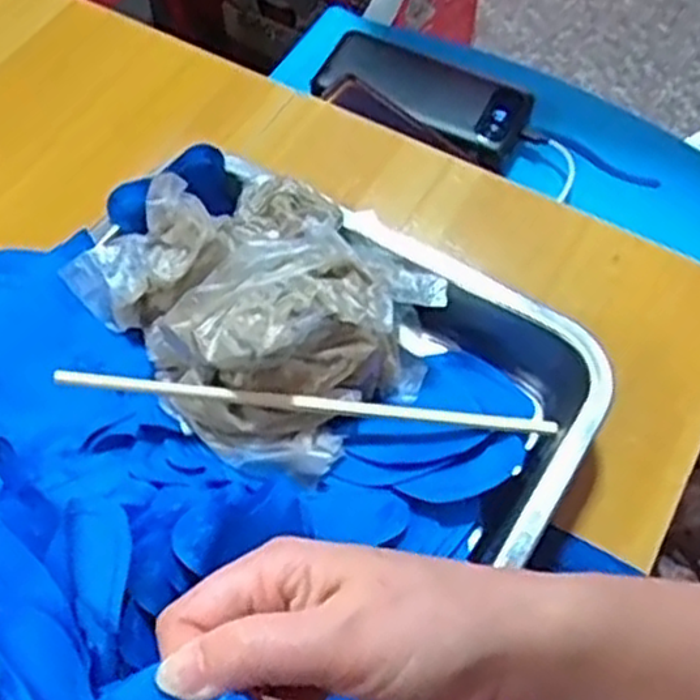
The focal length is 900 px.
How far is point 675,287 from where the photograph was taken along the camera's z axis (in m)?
0.523

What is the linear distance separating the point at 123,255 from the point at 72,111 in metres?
0.212

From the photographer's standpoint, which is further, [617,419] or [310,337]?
[617,419]

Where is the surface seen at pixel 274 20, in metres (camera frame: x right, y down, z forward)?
(-0.118, -0.517, 1.400)

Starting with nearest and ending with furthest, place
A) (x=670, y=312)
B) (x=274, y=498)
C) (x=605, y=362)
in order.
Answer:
(x=274, y=498), (x=605, y=362), (x=670, y=312)

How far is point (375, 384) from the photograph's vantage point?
439mm

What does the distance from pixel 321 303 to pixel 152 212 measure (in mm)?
110

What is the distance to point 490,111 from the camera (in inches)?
28.82

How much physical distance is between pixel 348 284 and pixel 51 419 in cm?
15.2

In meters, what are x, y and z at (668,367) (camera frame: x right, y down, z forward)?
(0.175, 0.010, 0.496)

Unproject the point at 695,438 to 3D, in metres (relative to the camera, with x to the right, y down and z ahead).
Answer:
(0.181, 0.046, 0.474)

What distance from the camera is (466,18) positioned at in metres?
1.613

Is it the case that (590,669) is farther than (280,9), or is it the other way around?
(280,9)

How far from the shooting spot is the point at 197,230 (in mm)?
447

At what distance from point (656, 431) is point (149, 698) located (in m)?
0.310

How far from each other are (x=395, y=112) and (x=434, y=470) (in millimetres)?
383

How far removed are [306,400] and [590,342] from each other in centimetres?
14.3

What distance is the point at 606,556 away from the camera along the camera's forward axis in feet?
1.397

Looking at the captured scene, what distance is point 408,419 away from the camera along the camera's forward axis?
1.385ft

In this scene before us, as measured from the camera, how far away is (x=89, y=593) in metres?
0.317

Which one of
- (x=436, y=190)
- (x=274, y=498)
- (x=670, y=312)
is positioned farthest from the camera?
(x=436, y=190)

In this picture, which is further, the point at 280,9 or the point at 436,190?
the point at 280,9

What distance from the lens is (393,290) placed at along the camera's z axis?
0.439 metres
